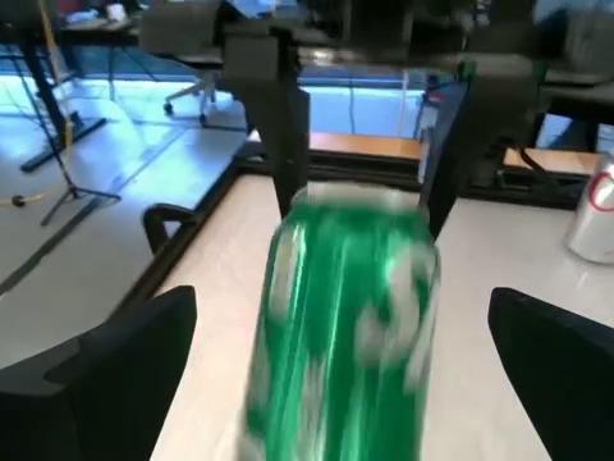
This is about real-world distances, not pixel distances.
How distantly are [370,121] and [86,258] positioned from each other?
5.907 feet

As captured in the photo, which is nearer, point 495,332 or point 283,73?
point 495,332

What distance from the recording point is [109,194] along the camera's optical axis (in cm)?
219.1

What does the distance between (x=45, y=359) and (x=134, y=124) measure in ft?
10.387

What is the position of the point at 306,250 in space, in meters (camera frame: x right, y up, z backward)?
(0.000, -0.006, -0.126)

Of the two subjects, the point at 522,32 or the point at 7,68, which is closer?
the point at 522,32

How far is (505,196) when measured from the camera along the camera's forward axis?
0.577 m

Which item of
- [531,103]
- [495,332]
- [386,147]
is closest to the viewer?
[495,332]

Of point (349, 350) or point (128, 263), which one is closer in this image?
point (349, 350)

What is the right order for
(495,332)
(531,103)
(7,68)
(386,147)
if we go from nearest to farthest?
(495,332), (531,103), (386,147), (7,68)

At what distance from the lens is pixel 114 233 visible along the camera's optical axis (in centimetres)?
192.2

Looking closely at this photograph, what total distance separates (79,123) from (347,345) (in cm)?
332.2

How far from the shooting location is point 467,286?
46.3 centimetres

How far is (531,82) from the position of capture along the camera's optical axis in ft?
0.451

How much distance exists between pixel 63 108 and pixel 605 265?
3.002 meters

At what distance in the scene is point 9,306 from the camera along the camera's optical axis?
1.570 metres

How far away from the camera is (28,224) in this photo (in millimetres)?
1990

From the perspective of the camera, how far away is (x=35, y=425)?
0.168 ft

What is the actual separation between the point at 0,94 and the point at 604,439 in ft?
14.429

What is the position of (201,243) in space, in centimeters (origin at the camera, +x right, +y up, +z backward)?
(-13.7, -1.8, -53.0)

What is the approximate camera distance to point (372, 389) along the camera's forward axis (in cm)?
11.9

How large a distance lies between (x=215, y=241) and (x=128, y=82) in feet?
11.417

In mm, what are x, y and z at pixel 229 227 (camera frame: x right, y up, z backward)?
(-105, 4, -556)
